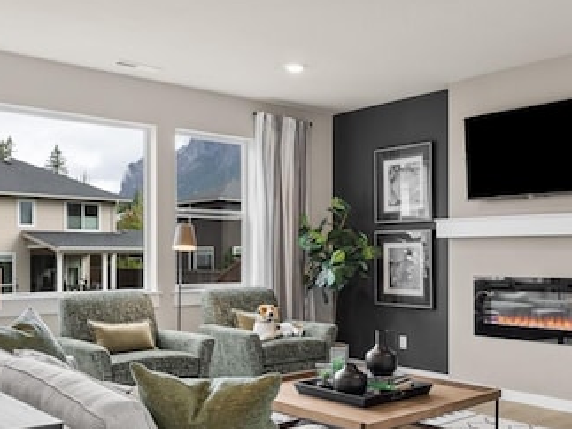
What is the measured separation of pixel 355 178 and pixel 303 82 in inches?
57.0

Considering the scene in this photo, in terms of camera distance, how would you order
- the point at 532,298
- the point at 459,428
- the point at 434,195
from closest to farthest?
the point at 459,428, the point at 532,298, the point at 434,195

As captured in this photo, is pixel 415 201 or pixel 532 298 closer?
pixel 532 298

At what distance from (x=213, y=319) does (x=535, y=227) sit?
2683 mm

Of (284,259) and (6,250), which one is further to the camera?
(284,259)

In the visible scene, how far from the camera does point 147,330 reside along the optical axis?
5.10 m

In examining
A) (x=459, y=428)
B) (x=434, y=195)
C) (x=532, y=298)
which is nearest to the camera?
(x=459, y=428)

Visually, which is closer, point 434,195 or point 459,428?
point 459,428

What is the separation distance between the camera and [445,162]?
623cm

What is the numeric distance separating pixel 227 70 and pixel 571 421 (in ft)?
12.2

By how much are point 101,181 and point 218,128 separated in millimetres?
1207

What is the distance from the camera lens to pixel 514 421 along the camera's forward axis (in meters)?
4.62

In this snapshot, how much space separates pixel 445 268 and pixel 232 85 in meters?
2.52

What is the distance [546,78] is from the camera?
5.17 metres

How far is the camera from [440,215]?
623 centimetres

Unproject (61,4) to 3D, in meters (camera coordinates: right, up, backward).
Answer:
(-1.32, 1.24, -4.19)

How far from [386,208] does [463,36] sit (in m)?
2.37

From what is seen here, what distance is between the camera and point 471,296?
564 cm

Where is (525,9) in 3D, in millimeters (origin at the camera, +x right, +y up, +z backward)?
(1462, 1246, -4122)

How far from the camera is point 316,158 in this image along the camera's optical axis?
283 inches

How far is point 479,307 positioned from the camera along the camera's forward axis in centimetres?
557

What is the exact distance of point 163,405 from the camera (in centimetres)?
202

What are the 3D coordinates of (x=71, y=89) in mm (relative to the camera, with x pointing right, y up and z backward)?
(-1683, 981, -5562)
